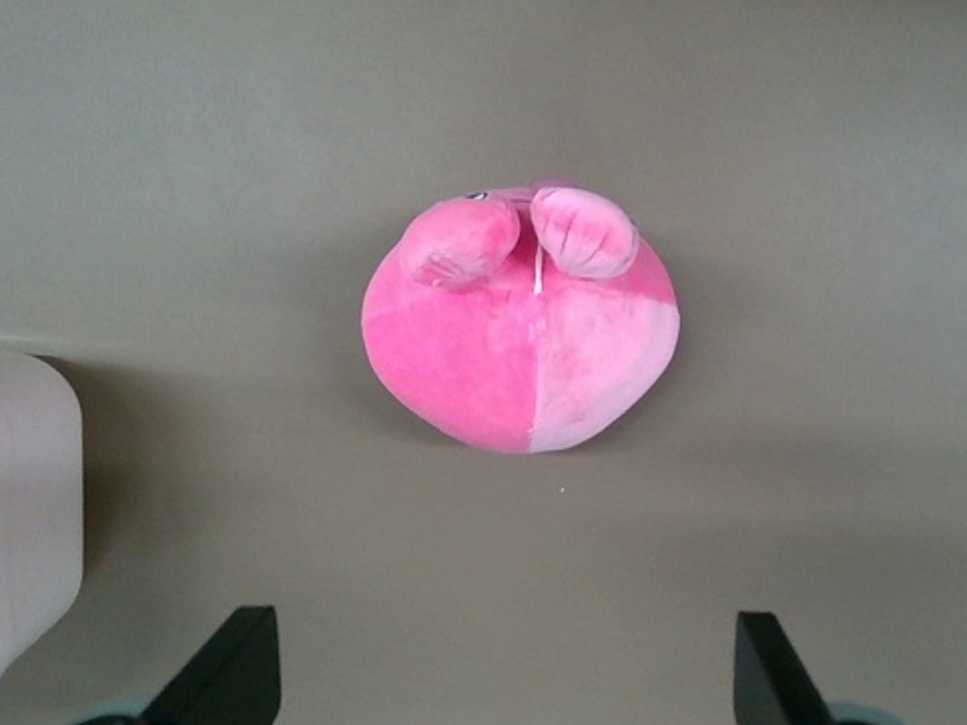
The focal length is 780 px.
Q: how far is the toy in front of gripper along the direction its pointing
Use a full sentence.
A: Projected onto the approach axis, the distance from the fingertips to the toy comes to 24.6 centimeters.
